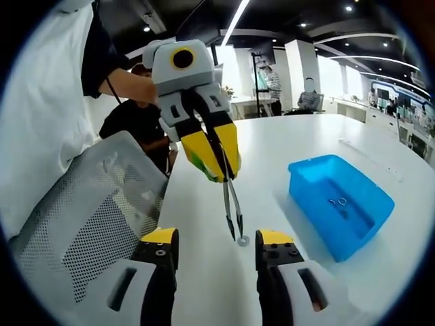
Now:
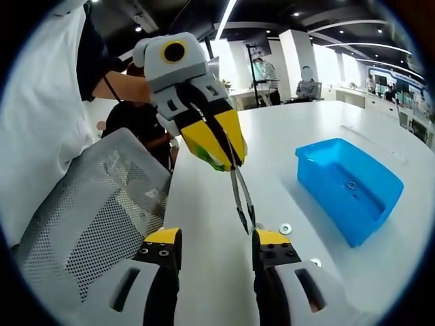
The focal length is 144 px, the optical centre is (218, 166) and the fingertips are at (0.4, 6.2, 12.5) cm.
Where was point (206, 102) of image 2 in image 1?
[208, 112]
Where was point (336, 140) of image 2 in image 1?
[330, 157]
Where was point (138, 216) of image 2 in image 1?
[134, 218]
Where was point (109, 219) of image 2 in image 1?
[105, 218]
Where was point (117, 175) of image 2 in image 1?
[115, 176]
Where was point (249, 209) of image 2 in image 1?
[237, 218]
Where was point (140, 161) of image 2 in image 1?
[138, 164]
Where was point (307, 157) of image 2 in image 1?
[299, 173]
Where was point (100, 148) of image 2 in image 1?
[100, 149]
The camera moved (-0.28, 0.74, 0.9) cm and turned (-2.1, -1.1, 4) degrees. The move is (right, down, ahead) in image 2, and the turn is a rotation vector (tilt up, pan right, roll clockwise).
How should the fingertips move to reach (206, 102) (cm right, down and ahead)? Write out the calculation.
In image 1: (208, 112)
Lens distortion: small
Without the rotation = (208, 112) rotated by (2.1, 1.1, -4) degrees = (207, 107)
Parallax in y = 107 − 102 = 5 px, too small to triangulate
Depth ≈ 13.1 cm
Right of the camera ≈ -1.2 cm
Down from the camera ≈ -6.3 cm
From the fingertips = (right, down, depth) − fingertips = (-1.2, -6.3, 13.1) − (0.4, 6.2, 12.5) = (-1.6, -12.5, 0.6) cm
Between the fingers? no
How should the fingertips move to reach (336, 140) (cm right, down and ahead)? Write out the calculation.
In image 1: (330, 157)
Lens distortion: too large to triangulate
Depth ≈ 19.7 cm
Right of the camera ≈ 21.9 cm
Down from the camera ≈ -4.7 cm
From the fingertips = (right, down, depth) − fingertips = (21.9, -4.7, 19.7) − (0.4, 6.2, 12.5) = (21.5, -10.9, 7.2) cm
Between the fingers? no
